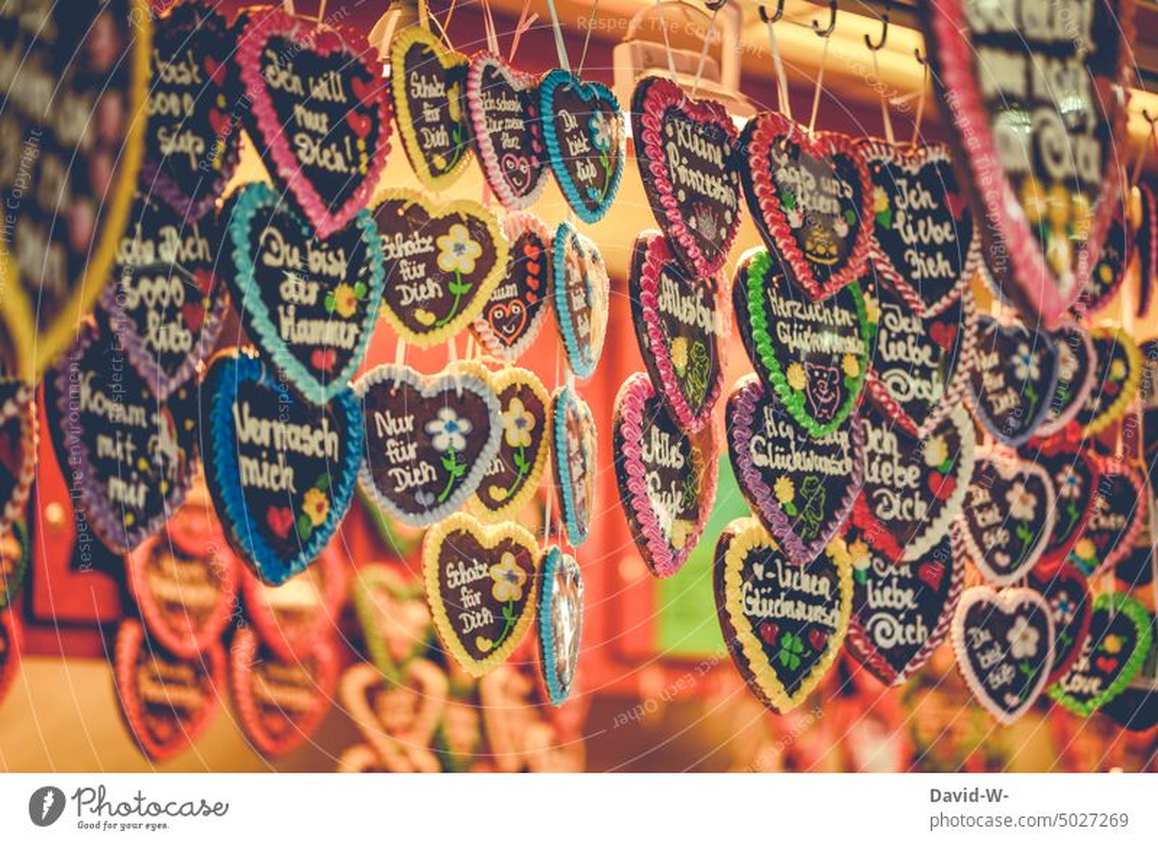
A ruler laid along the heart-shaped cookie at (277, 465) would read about 0.14 m.
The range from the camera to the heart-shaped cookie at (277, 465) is 1.48 m.
